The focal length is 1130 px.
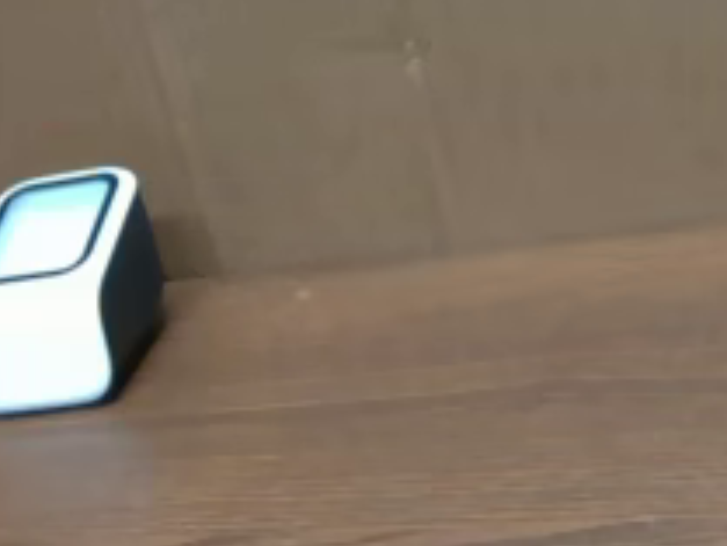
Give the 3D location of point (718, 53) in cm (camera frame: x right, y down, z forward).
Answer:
(18.2, -11.2, 57.1)

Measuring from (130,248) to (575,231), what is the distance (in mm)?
246

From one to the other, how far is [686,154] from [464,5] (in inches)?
5.63

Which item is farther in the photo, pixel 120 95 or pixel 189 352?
pixel 120 95

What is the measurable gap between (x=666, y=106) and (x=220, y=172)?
0.26m

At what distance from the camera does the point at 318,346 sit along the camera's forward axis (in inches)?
23.17

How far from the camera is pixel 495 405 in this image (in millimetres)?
493

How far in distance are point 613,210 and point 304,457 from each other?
241 millimetres

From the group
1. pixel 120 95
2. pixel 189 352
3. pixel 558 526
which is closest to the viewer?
pixel 558 526

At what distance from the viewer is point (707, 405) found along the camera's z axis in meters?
0.45

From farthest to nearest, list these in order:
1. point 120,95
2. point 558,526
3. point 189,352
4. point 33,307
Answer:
point 120,95
point 189,352
point 33,307
point 558,526

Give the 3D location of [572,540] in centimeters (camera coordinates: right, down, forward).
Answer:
(7.5, 9.5, 39.6)

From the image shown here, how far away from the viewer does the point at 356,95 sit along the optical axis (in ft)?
2.09

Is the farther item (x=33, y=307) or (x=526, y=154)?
(x=526, y=154)

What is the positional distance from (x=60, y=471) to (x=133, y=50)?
0.26 metres

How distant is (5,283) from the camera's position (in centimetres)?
58.4

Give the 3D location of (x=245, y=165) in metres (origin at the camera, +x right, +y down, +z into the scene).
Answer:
(-0.069, -0.063, 0.675)

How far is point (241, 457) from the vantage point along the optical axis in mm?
503

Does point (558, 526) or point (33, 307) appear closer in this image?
point (558, 526)

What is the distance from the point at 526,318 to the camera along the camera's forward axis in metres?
0.56

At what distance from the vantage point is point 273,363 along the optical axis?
0.58m

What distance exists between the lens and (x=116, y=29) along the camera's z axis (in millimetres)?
659

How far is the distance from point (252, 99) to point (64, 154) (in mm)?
134
